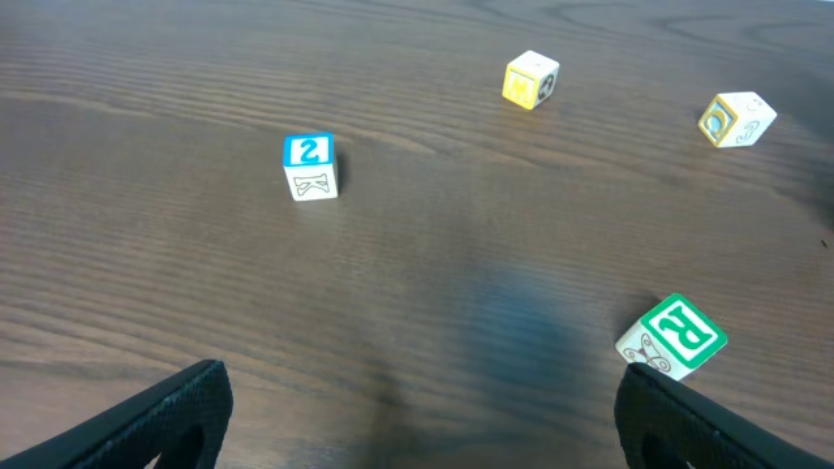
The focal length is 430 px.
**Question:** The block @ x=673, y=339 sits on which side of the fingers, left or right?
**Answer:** Right.

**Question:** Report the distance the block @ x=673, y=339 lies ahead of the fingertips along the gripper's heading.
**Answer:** About 8.0 cm.

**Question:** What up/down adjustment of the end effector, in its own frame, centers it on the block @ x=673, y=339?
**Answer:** Down 5.4 cm.

